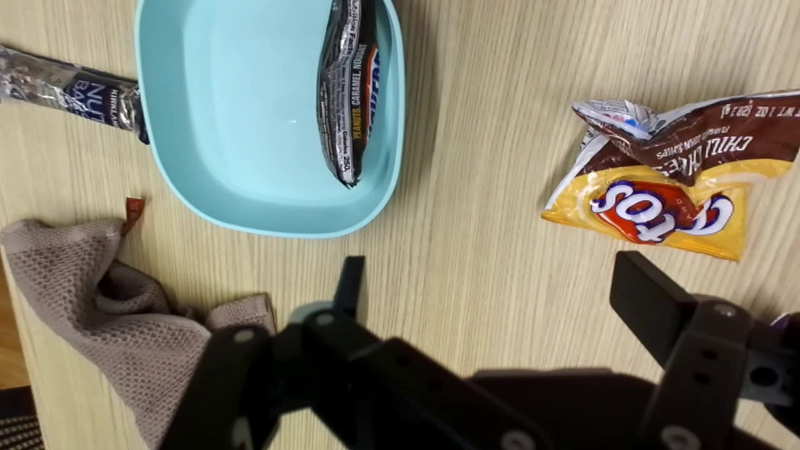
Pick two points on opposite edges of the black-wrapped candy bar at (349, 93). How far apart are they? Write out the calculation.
True size ~ 3.7 cm
Edge pixels: (317, 92), (377, 95)
Size in pixels = sqrt((377 - 317)**2 + (95 - 92)**2) = 60 px
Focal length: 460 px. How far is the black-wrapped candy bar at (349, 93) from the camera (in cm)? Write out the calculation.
Depth = focal length * true size / size in pixels = 460 * 3.7 / 60 = 28.4 cm
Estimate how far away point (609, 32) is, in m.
0.272
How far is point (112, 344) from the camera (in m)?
0.375
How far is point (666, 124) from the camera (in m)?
0.241
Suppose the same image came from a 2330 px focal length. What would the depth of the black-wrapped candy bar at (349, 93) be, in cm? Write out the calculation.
Depth = focal length * true size / size in pixels = 2330 * 3.7 / 60 = 143.7 cm
